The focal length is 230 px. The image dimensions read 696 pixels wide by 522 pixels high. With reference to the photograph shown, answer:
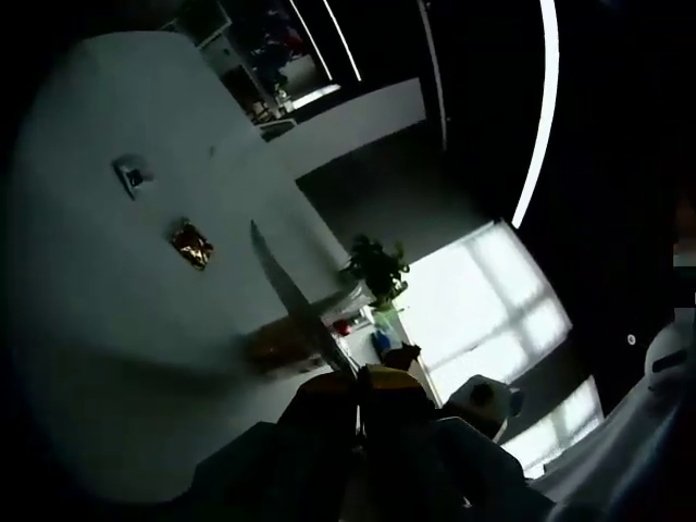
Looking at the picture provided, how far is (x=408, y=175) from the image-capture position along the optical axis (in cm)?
326.4

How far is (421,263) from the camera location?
2.750 m

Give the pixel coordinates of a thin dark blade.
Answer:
[294,310]

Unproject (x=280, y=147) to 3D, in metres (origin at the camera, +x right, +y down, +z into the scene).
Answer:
(-0.918, -1.430, 2.551)

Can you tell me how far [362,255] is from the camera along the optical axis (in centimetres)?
113.7

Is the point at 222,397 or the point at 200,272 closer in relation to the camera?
the point at 222,397

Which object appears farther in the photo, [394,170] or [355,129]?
[394,170]

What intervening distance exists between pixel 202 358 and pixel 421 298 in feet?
8.452

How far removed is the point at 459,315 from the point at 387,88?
2903 mm

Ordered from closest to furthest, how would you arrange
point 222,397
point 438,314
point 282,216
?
point 222,397
point 282,216
point 438,314

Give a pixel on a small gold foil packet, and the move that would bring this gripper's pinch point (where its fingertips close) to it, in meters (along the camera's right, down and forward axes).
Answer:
[191, 245], offset (-0.220, -0.072, 0.137)

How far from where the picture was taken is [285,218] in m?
0.754

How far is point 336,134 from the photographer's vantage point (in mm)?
2676

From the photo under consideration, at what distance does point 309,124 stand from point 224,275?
2736 millimetres

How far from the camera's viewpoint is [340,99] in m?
2.413

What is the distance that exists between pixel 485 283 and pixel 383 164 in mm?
2361

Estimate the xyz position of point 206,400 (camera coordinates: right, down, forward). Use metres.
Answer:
(-0.150, 0.143, 0.168)

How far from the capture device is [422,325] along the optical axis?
2424mm

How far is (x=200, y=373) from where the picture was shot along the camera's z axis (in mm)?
183
